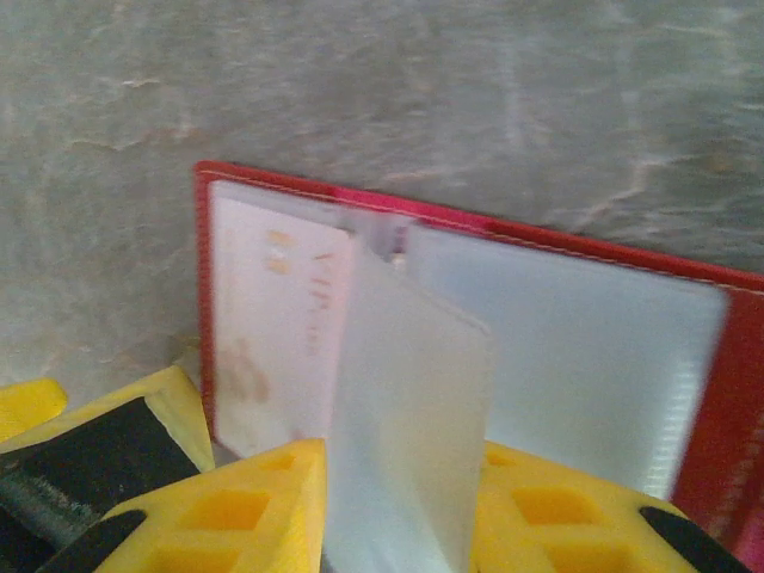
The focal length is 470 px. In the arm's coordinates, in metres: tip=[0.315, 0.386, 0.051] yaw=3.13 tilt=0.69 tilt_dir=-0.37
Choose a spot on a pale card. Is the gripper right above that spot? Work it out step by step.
Pale card: pixel (412, 394)
Where the gripper would land: (405, 444)
Offset right in the picture ≈ 0.000 m
Offset up in the picture ≈ 0.011 m
Picture right, in the arm's axes = (cos(yaw), sin(yaw)) = (cos(3.13), sin(3.13)) = (-1.000, 0.012)
Picture up, in the arm's axes = (-sin(yaw), cos(yaw)) = (-0.012, -1.000)
Move = offset right * picture right + offset up * picture up = 0.000 * (-1.000, 0.012) + 0.011 * (-0.012, -1.000) = (0.000, -0.011) m
Target = tip + move = (0.315, 0.386) + (0.000, -0.011) = (0.315, 0.375) m
Distance to move = sqrt(0.000^2 + (-0.011)^2) = 0.011 m
Lined up (within 0.02 m)? 0.011 < 0.02, so yes
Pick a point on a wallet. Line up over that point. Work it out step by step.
Wallet: pixel (724, 406)
Where the gripper would land: (405, 444)
Offset right in the picture ≈ 0.052 m
Offset up in the picture ≈ 0.016 m
Picture right, in the arm's axes = (cos(yaw), sin(yaw)) = (cos(3.13), sin(3.13)) = (-1.000, 0.012)
Picture up, in the arm's axes = (-sin(yaw), cos(yaw)) = (-0.012, -1.000)
Move = offset right * picture right + offset up * picture up = 0.052 * (-1.000, 0.012) + 0.016 * (-0.012, -1.000) = (-0.052, -0.015) m
Target = tip + move = (0.315, 0.386) + (-0.052, -0.015) = (0.263, 0.371) m
Distance to move = sqrt((-0.052)^2 + (-0.015)^2) = 0.054 m
Already lined up (within 0.02 m)? 0.054 >= 0.02, so no
